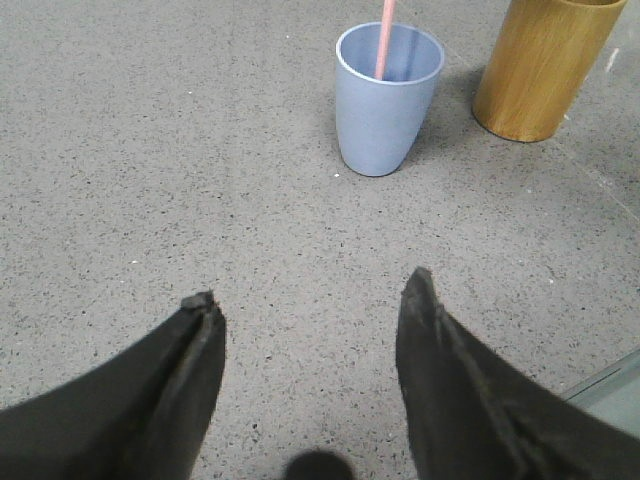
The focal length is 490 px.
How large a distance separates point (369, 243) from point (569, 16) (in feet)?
0.731

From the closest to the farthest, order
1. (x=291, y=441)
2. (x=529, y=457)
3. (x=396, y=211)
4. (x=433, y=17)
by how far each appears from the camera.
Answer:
(x=529, y=457) < (x=291, y=441) < (x=396, y=211) < (x=433, y=17)

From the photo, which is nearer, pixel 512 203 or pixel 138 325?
pixel 138 325

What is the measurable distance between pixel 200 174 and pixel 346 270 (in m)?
0.152

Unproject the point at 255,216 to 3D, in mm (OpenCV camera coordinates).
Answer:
(-52, -1, 389)

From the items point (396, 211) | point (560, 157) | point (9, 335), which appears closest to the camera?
point (9, 335)

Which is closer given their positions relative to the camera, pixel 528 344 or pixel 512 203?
pixel 528 344

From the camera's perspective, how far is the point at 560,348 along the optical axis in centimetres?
33.0

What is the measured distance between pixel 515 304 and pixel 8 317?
0.345 m

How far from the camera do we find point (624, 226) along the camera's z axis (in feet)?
1.307

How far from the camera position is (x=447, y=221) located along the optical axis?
39.4cm

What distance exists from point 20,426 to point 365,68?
37.2 centimetres

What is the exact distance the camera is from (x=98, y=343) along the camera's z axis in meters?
0.318

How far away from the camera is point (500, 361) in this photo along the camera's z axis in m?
0.086

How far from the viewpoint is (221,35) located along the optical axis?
547 mm

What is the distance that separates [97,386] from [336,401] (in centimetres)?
24.7

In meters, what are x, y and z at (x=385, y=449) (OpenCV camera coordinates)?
(0.037, 0.134, 0.286)

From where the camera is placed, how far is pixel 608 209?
409 mm

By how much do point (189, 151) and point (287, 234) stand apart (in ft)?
0.412

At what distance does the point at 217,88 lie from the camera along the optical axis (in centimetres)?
48.8

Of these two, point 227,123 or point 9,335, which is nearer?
point 9,335

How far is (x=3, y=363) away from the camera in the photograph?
0.307m

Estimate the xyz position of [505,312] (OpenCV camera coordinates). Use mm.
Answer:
(129, 66, 345)
